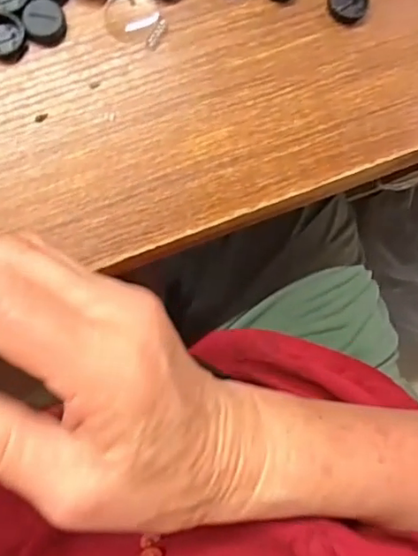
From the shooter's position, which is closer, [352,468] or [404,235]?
[352,468]

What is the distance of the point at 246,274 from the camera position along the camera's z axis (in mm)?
405

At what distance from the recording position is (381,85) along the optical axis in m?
0.309

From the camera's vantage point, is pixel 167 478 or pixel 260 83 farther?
pixel 260 83

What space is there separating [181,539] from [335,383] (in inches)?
6.24

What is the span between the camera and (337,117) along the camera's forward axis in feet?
0.998

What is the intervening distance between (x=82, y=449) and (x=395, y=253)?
699 millimetres

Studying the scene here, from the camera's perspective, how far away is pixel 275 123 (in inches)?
11.73

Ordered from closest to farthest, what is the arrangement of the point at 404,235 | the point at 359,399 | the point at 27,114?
the point at 27,114, the point at 359,399, the point at 404,235

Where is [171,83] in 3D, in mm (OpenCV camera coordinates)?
(-19, -101, 291)

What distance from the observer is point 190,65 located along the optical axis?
29.3 cm

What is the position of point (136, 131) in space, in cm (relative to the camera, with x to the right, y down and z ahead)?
(-3.7, -7.5, 28.7)

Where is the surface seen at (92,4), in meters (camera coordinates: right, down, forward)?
(-0.061, -0.142, 0.287)

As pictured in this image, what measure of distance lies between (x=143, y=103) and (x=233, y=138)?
5.0cm

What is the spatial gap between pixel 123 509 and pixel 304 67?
233 mm

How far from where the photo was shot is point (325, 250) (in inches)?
16.17

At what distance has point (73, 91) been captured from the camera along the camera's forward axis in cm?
28.4

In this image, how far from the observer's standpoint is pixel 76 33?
285 mm

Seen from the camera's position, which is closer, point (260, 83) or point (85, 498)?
point (85, 498)

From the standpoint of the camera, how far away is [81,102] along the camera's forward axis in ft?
0.932

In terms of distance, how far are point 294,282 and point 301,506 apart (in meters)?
0.190

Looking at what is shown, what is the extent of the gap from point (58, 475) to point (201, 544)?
126mm

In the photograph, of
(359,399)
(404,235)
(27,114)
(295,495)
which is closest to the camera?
(295,495)
